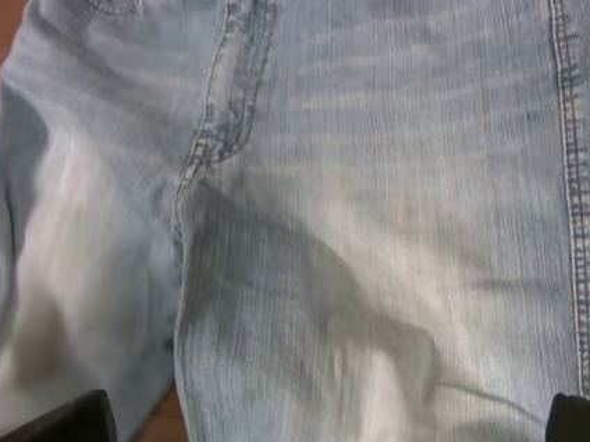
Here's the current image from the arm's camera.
Query: How far in front of the end effector tip, along its axis, is the denim shorts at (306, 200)? Reply in plain English.
Result: Something like 20.3 centimeters.
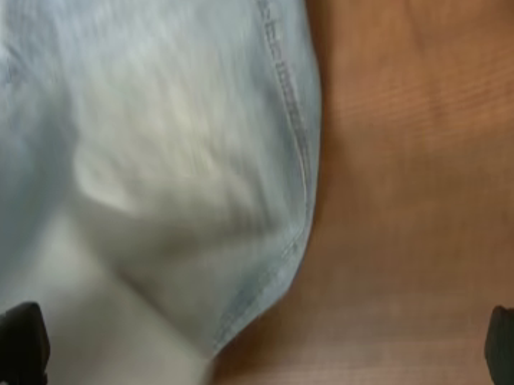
Query: How far in front of the end effector tip, along its axis, is the denim shorts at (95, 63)? Reply in plain English.
Result: Something like 25.4 centimeters.
